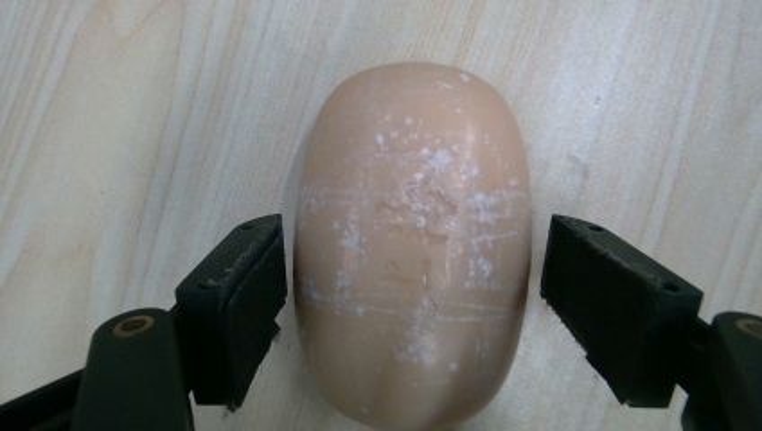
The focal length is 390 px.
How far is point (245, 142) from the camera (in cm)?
11.6
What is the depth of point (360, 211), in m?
0.075
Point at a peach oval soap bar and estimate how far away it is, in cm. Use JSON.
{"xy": [414, 243], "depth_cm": 7.4}
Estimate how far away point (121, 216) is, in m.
0.117
